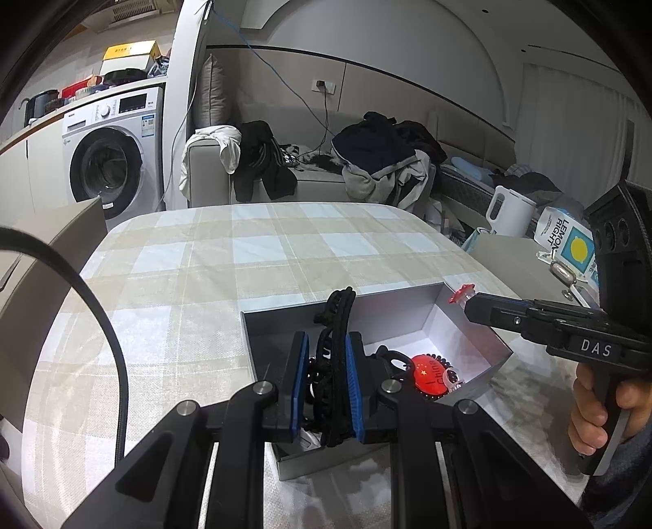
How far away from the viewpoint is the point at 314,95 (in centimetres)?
144.7

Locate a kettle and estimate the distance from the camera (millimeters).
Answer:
[507, 212], 748 millimeters

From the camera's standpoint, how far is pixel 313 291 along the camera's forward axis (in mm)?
283

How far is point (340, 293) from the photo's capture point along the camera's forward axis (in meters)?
0.15

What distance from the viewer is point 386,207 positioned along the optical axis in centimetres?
60.2

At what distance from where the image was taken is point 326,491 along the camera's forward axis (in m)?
0.12

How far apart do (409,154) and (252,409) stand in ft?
4.65

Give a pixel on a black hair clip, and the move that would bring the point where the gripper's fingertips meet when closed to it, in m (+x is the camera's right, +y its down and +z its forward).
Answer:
(338, 338), offset (0.007, -0.005, -0.008)

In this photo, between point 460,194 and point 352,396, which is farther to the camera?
point 460,194

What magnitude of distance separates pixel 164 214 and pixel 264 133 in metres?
0.96

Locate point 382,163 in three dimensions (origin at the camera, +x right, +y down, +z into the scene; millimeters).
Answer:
(293, -595, 1184)

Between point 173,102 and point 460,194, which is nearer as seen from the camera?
point 173,102

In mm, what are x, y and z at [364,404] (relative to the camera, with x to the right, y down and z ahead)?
(12, 40, 72)

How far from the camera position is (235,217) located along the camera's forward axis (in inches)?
16.82

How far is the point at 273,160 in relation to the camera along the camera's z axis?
1.12 metres

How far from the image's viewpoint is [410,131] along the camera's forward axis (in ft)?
4.12

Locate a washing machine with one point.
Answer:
(110, 163)

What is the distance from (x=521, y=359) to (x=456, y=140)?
2436 millimetres

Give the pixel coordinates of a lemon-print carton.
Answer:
[571, 244]

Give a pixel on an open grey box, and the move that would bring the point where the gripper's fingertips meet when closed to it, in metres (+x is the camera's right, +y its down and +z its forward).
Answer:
[487,342], offset (0.134, 0.019, 0.041)

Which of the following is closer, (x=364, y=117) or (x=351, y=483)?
(x=351, y=483)

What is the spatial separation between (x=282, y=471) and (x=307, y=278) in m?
0.23
